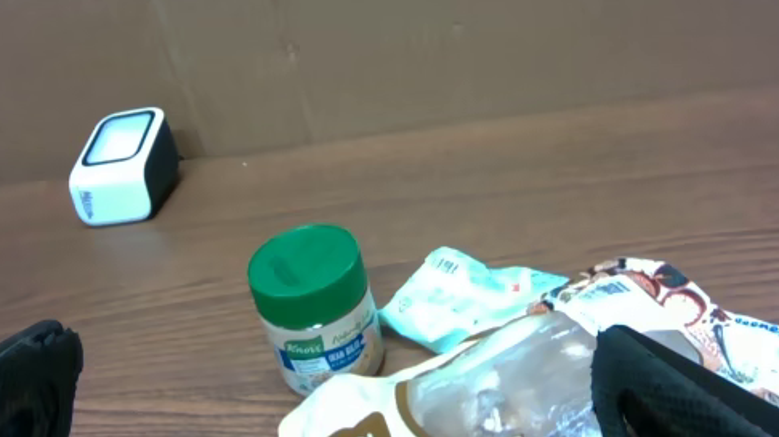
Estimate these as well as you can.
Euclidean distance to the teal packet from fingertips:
0.249 m
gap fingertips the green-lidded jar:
0.181 m
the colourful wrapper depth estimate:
0.238 m
